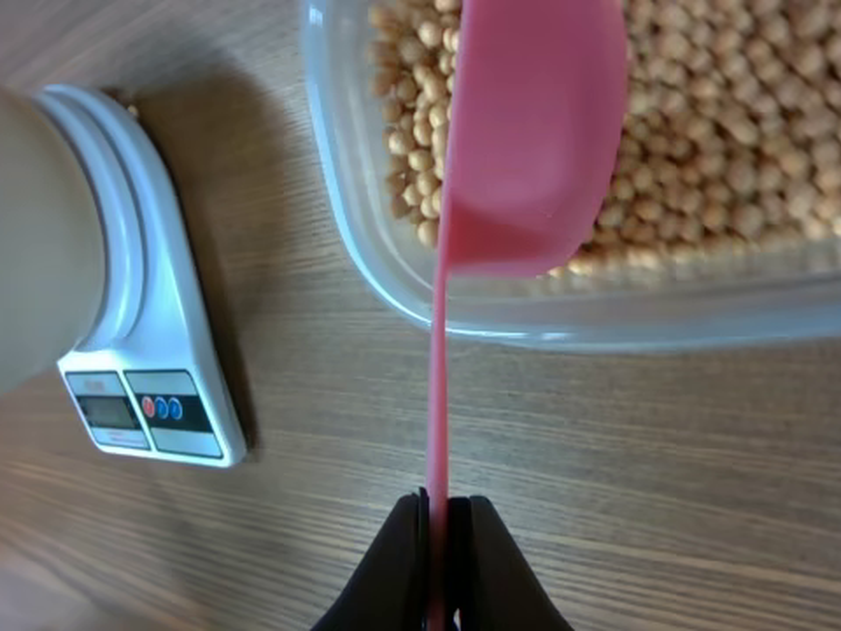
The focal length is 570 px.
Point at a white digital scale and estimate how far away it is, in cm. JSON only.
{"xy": [142, 370], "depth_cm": 32.2}
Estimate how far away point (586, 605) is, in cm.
23.0
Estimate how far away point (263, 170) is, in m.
0.265
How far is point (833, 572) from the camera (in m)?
0.180
